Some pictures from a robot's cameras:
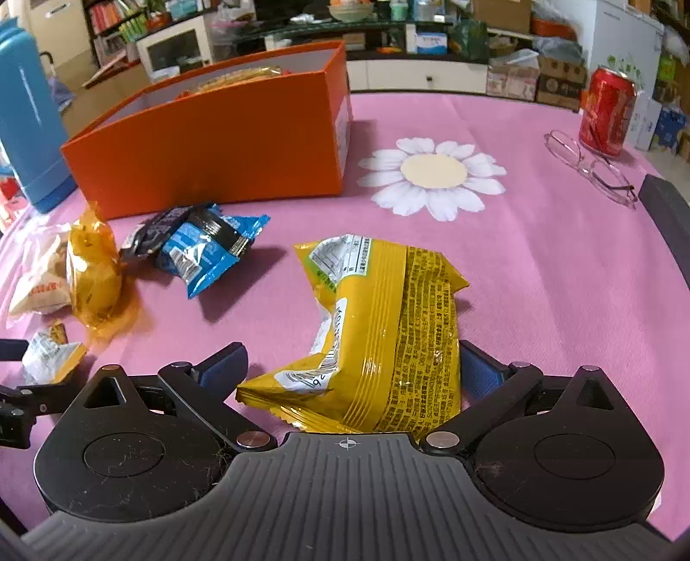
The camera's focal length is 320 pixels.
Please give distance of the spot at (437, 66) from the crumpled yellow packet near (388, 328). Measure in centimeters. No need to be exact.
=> About 148 cm, straight-line.
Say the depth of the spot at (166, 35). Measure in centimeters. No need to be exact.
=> Approximately 117 cm.
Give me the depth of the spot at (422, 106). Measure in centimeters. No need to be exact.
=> About 39 cm from the camera.
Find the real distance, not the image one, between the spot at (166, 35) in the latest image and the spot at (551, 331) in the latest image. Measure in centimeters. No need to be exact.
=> Looks like 199 cm.
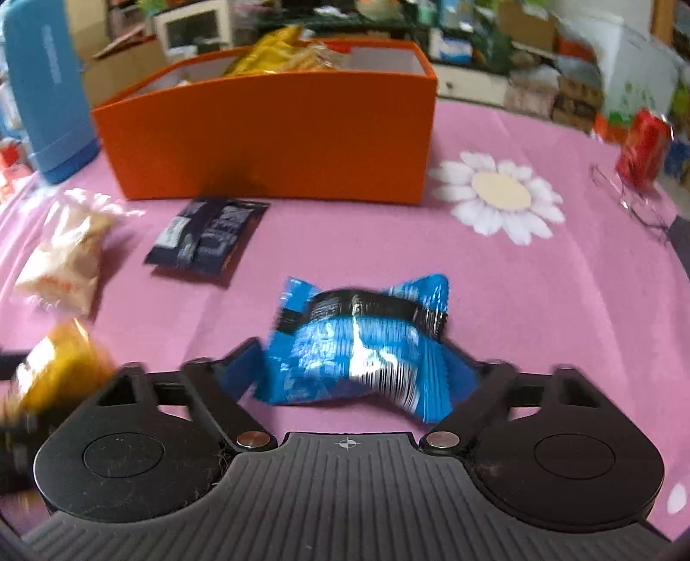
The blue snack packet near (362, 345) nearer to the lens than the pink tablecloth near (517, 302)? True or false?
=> True.
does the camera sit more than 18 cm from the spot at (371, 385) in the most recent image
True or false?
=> False.
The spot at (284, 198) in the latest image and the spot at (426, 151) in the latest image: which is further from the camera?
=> The spot at (284, 198) in the latest image, I'd say.
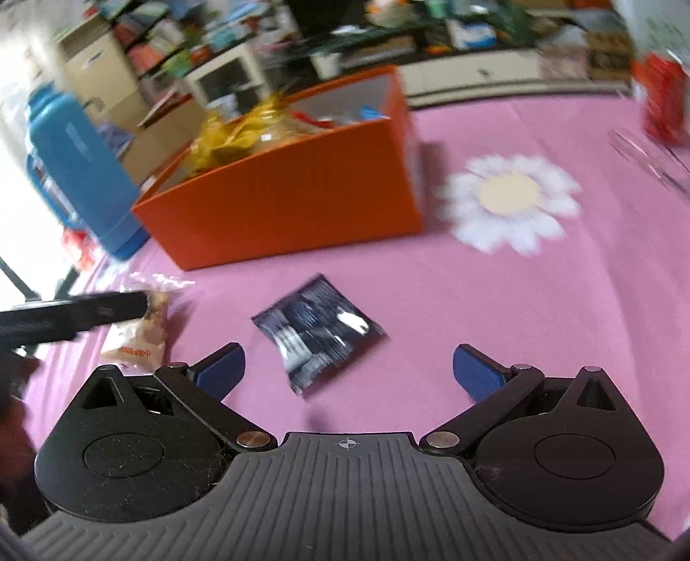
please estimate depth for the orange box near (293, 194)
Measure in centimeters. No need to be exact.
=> Roughly 24 cm from the viewpoint.
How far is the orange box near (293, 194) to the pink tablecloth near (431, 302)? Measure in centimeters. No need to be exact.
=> It's about 13 cm.
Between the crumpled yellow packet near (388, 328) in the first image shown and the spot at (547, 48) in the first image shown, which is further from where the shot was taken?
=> The spot at (547, 48) in the first image shown, it's more distant.
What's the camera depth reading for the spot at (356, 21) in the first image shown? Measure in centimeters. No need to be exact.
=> I'd say 117 cm.
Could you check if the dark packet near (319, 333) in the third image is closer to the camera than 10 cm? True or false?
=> False.
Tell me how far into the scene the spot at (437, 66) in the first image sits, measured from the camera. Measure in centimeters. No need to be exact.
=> Approximately 120 cm.
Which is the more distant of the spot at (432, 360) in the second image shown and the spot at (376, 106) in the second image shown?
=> The spot at (376, 106) in the second image shown, by depth.
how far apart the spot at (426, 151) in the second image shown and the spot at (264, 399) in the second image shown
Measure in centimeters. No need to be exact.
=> Approximately 18 cm.
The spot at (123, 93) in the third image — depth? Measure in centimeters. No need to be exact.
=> 165 cm from the camera.
